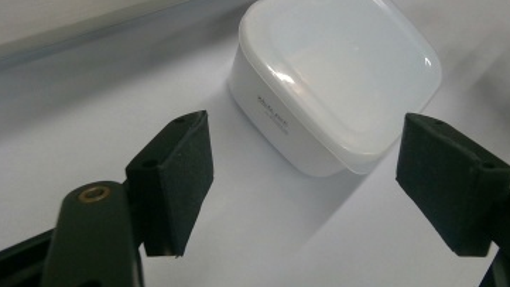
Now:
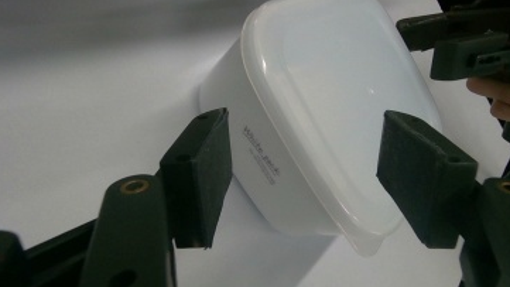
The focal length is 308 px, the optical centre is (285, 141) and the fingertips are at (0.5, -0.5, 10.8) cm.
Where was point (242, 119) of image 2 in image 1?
[254, 91]
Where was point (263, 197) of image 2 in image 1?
[284, 146]
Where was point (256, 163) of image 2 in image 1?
[272, 121]
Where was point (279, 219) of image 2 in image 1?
[303, 164]
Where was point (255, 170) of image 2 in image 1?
[273, 127]
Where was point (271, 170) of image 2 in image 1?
[282, 123]
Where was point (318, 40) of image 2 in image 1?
[301, 21]
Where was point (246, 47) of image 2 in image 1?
[243, 42]
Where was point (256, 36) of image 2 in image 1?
[248, 34]
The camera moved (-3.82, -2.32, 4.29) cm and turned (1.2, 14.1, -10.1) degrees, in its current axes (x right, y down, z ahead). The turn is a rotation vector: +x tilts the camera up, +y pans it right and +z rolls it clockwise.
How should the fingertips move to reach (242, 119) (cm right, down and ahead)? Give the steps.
Match in image 1: (254, 91)
Lens distortion: small
Without the rotation = (254, 91) rotated by (-1.2, -14.1, 10.1) degrees = (184, 83)
Disparity in x = 184 - 242 = -58 px
Pixels from centre = 184 - 285 = -101 px
Depth = (focal length * move right - pixels from centre * move ahead) / disparity = (308 * (-3.82) - (-101) * 4.29) / (-58) = (-1176.56 - (-433.29)) / (-58) = -743.27 / (-58) = 12.8 cm
Right of the camera = (x - centre x) * depth / focal length = (242 - 285) * 12.8 / 308 = -1.8 cm
Down from the camera = (y - centre y) * depth / focal length = (119 - 141) * 12.8 / 308 = -0.9 cm
From the fingertips = (right, down, depth) - fingertips = (-1.8, -0.9, 12.8) - (0.5, -0.5, 10.8) = (-2.3, -0.4, 2.0) cm
Between the fingers? no
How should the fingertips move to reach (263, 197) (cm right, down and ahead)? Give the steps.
Match in image 1: (284, 146)
Lens distortion: small
Without the rotation = (284, 146) rotated by (-1.2, -14.1, 10.1) degrees = (205, 146)
Disparity in x = 205 - 263 = -58 px
Pixels from centre = 205 - 285 = -80 px
Depth = (focal length * move right - pixels from centre * move ahead) / disparity = (308 * (-3.82) - (-80) * 4.29) / (-58) = (-1176.56 - (-343.2)) / (-58) = -833.36 / (-58) = 14.4 cm
Right of the camera = (x - centre x) * depth / focal length = (263 - 285) * 14.4 / 308 = -1.0 cm
Down from the camera = (y - centre y) * depth / focal length = (197 - 141) * 14.4 / 308 = 2.6 cm
From the fingertips = (right, down, depth) - fingertips = (-1.0, 2.6, 14.4) - (0.5, -0.5, 10.8) = (-1.5, 3.1, 3.6) cm
Between the fingers? no
